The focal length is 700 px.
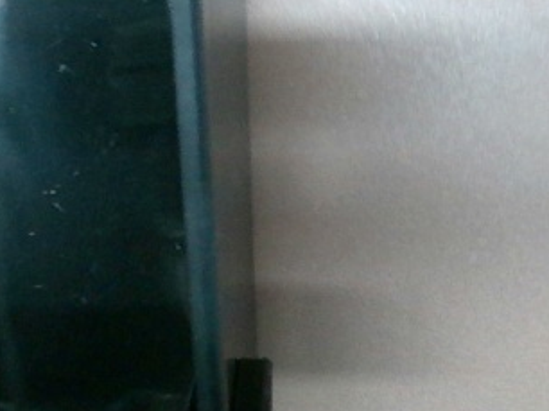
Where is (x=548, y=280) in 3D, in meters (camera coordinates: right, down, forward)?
(0.081, 0.022, 0.208)

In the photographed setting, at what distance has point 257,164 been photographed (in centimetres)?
20.6

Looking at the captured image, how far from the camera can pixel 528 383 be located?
21.6 cm

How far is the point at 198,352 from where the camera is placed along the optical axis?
0.346ft

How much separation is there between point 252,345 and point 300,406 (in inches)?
1.87

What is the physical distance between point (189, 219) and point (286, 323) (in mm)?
127

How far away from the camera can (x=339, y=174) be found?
20.4 cm

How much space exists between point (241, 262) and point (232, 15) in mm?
53

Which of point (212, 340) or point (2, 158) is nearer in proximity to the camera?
point (212, 340)

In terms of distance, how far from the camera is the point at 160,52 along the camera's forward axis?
196mm

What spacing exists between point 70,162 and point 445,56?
4.47 inches

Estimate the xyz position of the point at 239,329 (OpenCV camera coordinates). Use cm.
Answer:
(-0.7, 2.4, 14.1)

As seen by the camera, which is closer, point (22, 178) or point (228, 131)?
point (228, 131)

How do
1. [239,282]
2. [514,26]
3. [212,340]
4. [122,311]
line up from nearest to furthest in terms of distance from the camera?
[212,340] < [239,282] < [514,26] < [122,311]

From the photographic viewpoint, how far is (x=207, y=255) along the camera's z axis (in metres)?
0.097

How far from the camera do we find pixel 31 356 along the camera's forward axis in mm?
220

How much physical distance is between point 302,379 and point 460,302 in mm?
54

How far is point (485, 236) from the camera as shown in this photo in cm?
20.6

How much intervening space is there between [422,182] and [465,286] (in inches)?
1.36

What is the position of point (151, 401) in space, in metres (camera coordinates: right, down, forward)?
(-0.038, 0.060, 0.220)

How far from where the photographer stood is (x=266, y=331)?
8.61 inches

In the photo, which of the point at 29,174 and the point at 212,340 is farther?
the point at 29,174

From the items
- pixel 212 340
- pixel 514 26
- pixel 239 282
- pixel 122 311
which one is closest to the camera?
pixel 212 340
